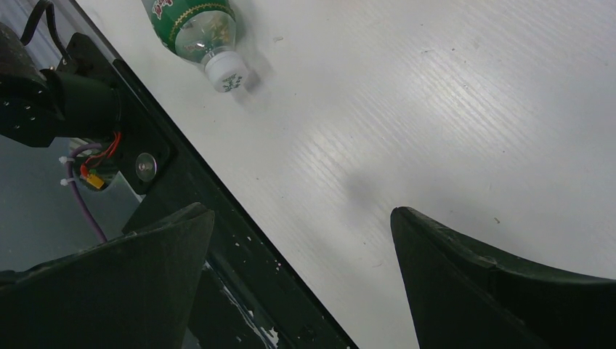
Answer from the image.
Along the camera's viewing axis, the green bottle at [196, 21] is 9.1 inches out.
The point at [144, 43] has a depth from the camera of 12.9 inches.
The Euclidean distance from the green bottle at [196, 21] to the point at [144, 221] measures 8.5 inches.
